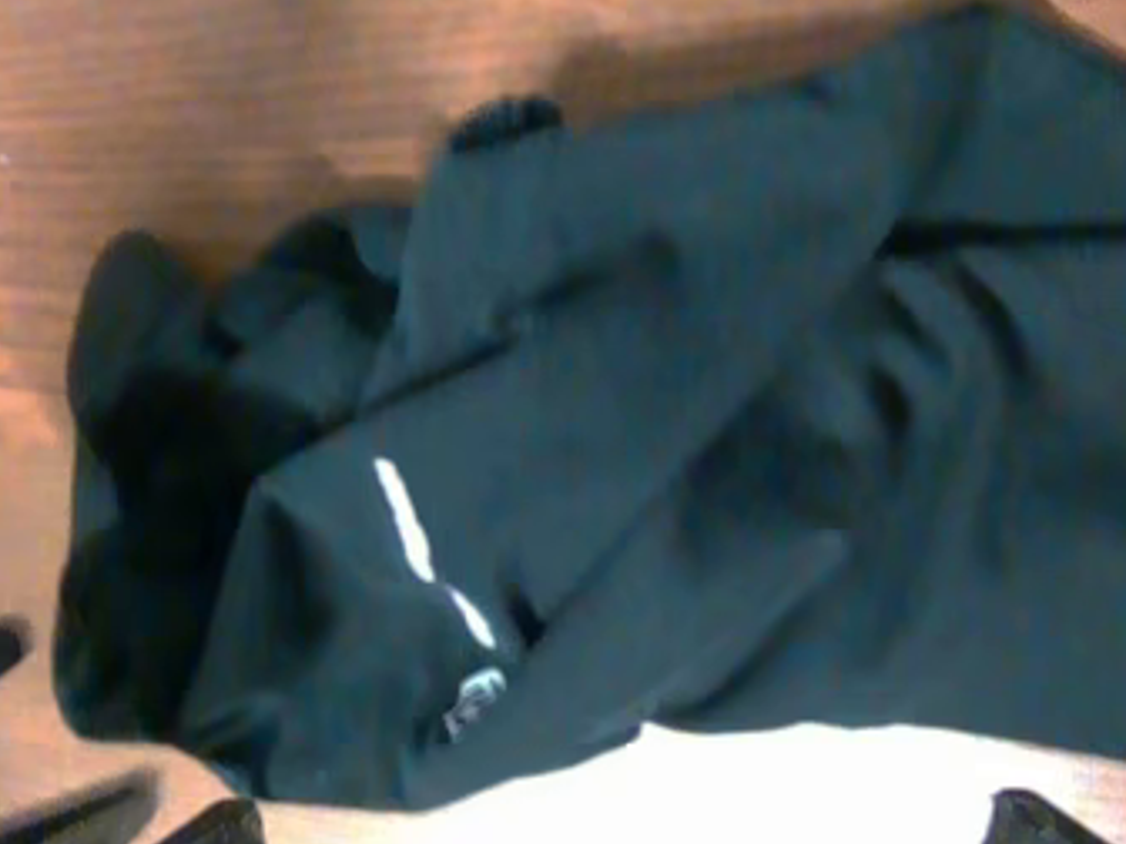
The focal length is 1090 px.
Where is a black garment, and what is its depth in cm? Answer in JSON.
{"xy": [913, 390], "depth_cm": 27.2}
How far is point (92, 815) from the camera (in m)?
0.251
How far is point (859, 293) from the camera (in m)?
0.271
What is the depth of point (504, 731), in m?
0.288
